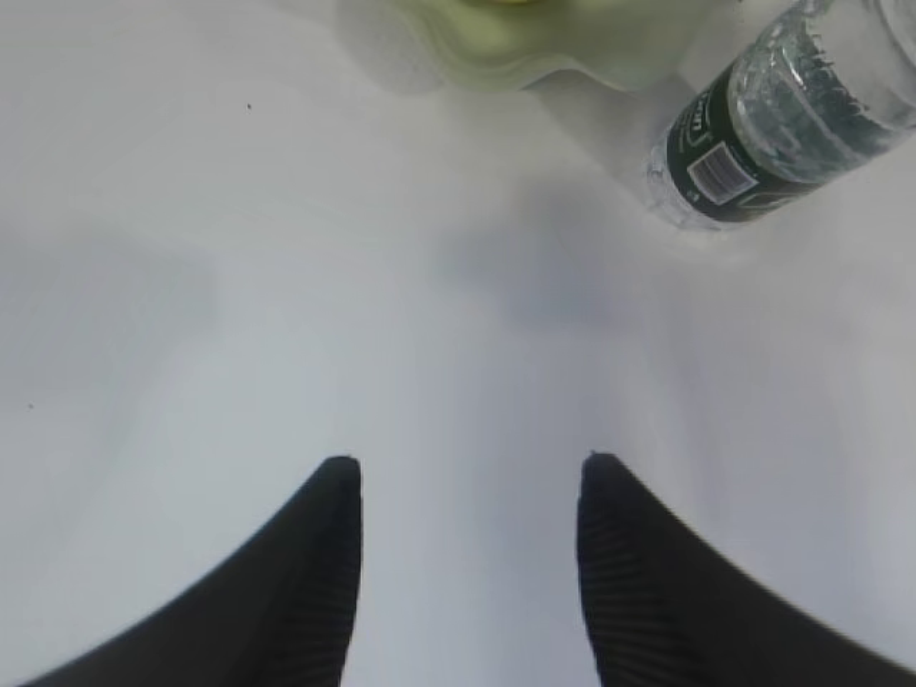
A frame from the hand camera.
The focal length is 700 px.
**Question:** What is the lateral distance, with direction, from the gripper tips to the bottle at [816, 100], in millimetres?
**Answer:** right by 111 mm

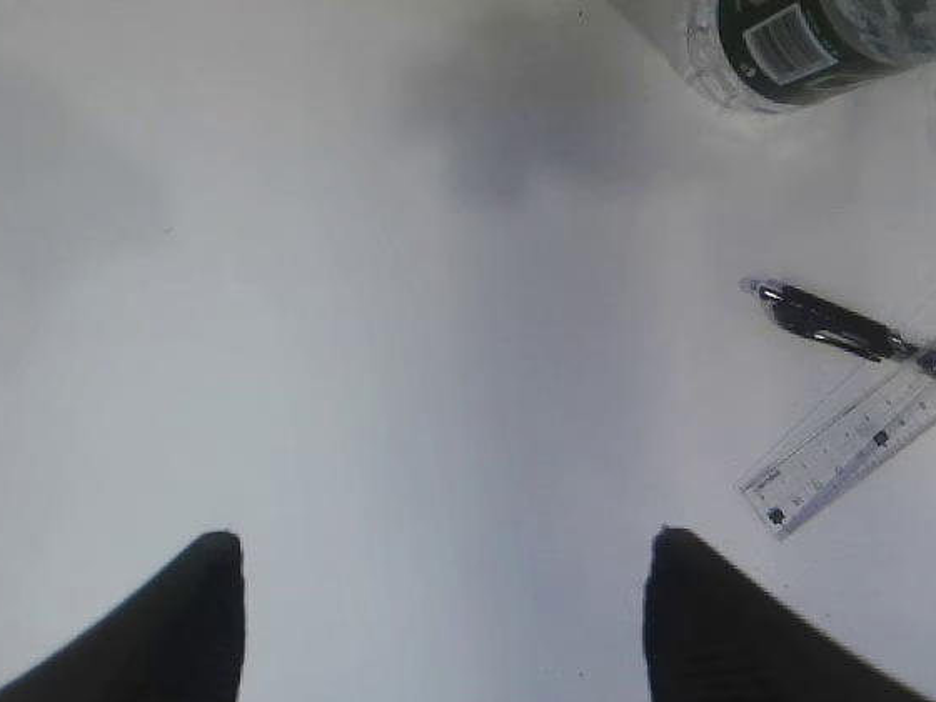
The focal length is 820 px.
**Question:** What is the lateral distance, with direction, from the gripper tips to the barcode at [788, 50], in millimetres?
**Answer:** right by 103 mm

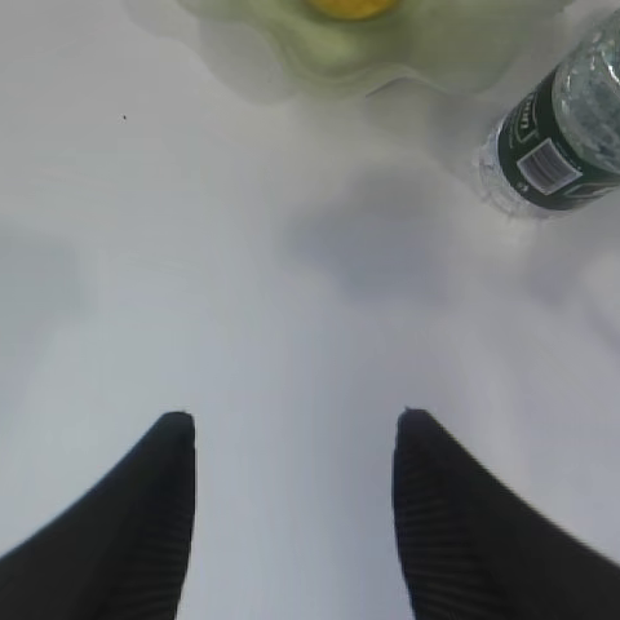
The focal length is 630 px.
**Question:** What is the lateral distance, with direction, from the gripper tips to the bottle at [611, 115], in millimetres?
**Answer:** right by 118 mm

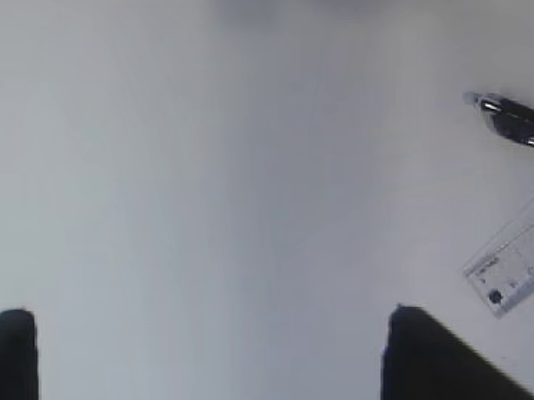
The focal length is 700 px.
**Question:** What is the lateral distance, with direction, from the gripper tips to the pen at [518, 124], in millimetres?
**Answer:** right by 138 mm

